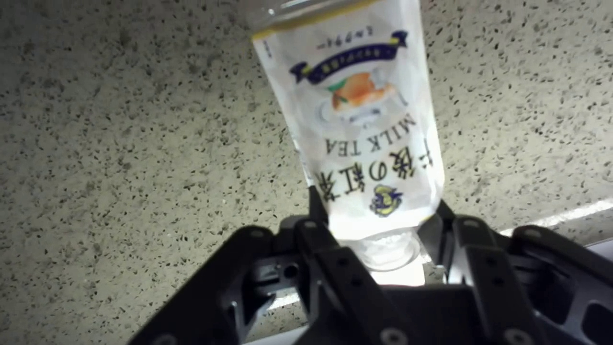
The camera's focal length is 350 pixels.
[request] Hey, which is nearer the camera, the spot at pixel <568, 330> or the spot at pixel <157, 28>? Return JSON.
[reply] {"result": "spot at pixel <568, 330>"}
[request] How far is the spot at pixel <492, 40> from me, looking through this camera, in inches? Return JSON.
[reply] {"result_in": 8.3}
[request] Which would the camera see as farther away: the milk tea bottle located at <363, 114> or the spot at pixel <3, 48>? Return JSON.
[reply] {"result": "spot at pixel <3, 48>"}
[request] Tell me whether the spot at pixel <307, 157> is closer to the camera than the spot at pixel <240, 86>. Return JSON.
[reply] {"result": true}
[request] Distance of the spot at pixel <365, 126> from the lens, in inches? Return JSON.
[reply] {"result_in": 5.1}
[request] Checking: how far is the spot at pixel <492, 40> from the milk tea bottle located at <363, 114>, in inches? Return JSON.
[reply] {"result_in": 5.4}
